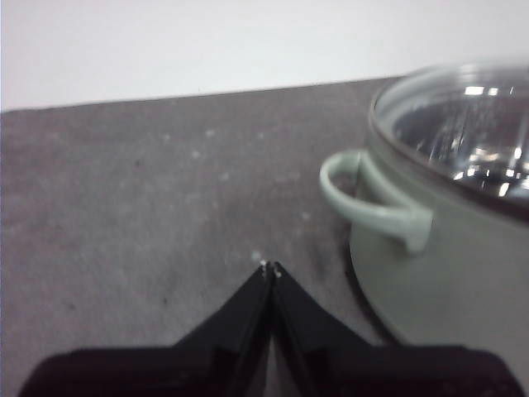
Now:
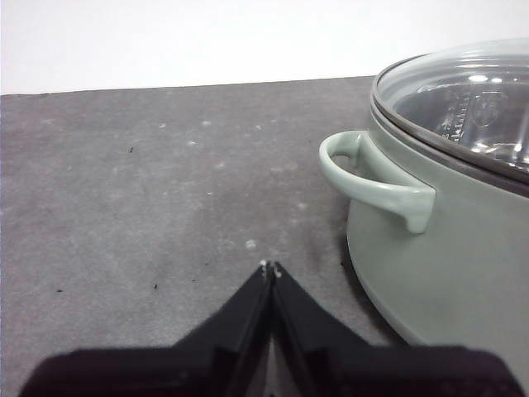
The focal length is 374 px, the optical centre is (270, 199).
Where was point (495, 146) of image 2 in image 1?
[494, 153]
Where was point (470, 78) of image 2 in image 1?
[467, 92]
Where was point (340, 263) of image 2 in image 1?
[344, 272]
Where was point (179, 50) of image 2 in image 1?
[181, 61]
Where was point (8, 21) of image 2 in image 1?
[12, 37]
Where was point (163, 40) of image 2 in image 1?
[165, 51]
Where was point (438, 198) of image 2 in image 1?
[435, 220]
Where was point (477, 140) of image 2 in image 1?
[476, 146]
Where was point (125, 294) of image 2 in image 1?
[136, 310]
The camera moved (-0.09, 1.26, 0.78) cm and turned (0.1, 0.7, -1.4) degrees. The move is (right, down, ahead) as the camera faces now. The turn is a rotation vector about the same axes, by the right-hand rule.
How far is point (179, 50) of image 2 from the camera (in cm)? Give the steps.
Match in image 1: (181, 61)
Lens distortion: small
Without the rotation = (181, 61) rotated by (-0.1, -0.7, 1.4) degrees = (180, 59)
Disparity in y = 59 - 50 = 9 px, too small to triangulate
Estimated depth ~ 69.9 cm
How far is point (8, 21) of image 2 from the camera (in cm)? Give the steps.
Match in image 1: (12, 37)
Lens distortion: small
Without the rotation = (12, 37) rotated by (-0.1, -0.7, 1.4) degrees = (9, 30)
Disparity in y = 30 - 21 = 9 px, too small to triangulate
Estimated depth ~ 64.4 cm
